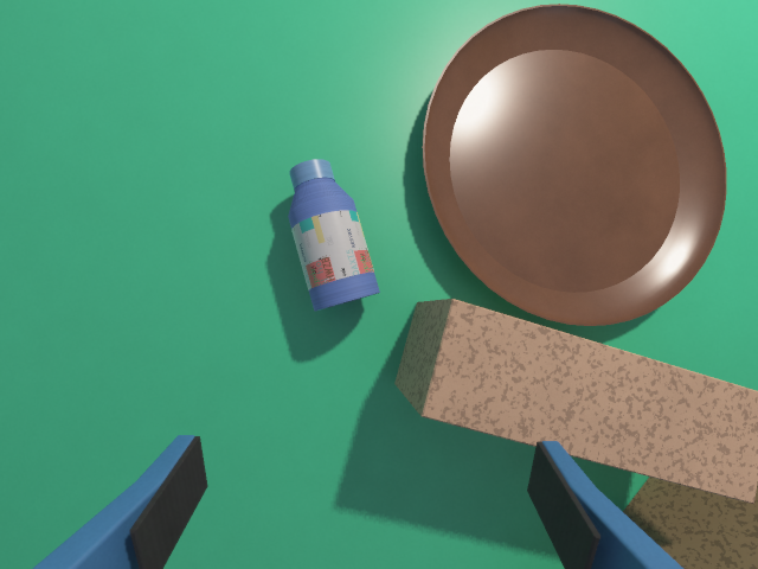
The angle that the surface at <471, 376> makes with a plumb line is 90°.
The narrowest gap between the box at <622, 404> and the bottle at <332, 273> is 0.033 m.
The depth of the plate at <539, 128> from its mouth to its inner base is 0.016 m.
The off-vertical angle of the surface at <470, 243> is 64°.
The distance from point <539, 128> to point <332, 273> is 0.221 m.
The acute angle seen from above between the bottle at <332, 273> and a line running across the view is 74°.
